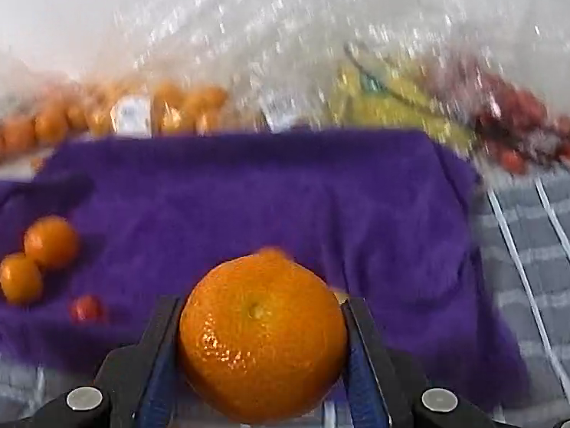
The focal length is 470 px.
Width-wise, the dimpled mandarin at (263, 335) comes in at 4.0 cm.
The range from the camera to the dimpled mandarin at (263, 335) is 9.7 cm.
